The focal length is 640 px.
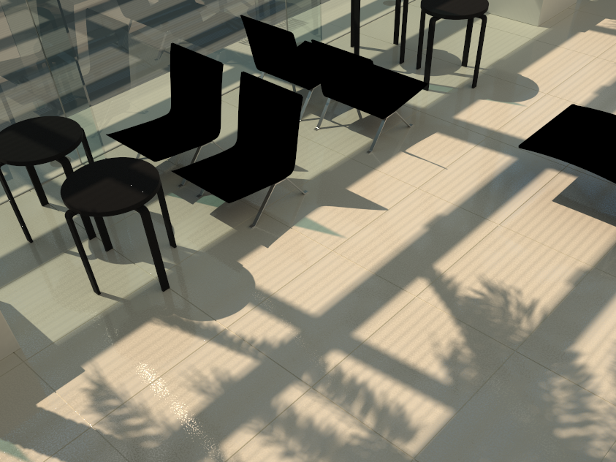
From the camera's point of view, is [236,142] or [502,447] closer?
[502,447]

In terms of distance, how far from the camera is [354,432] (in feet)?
12.2

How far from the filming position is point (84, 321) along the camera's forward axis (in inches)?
181

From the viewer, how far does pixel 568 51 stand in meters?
7.85

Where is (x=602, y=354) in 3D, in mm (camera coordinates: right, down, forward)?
(1959, 809, 4145)

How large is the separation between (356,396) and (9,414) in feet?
7.26

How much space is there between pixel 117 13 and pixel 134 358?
329 cm

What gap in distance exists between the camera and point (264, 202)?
541cm

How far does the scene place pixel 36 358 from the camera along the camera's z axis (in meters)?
4.31

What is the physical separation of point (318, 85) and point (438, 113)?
1405 mm

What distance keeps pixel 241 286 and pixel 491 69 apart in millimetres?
4340

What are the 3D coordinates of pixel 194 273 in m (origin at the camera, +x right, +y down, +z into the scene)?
(-0.88, 0.33, 4.97)

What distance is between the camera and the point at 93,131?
575cm

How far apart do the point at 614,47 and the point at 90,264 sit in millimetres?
6430

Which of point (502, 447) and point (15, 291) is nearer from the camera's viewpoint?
point (502, 447)

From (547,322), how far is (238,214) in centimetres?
266

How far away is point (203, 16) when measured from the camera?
6760 mm

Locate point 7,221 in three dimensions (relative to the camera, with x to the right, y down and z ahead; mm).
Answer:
(-2581, -68, 5606)

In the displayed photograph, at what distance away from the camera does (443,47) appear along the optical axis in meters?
8.08

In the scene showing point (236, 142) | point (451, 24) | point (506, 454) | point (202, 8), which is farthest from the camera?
point (451, 24)

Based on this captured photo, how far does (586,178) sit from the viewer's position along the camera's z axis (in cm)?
578

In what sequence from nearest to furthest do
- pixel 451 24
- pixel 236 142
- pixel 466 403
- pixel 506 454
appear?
pixel 506 454
pixel 466 403
pixel 236 142
pixel 451 24

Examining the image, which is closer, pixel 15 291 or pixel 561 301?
pixel 561 301
